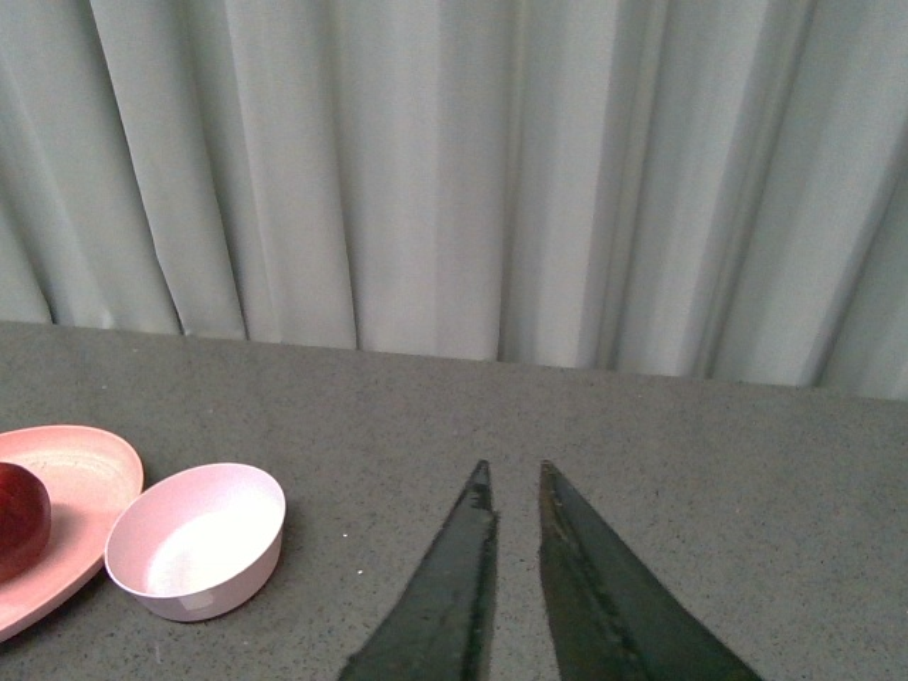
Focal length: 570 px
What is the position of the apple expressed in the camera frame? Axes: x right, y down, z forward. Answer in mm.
(-309, 104, 401)
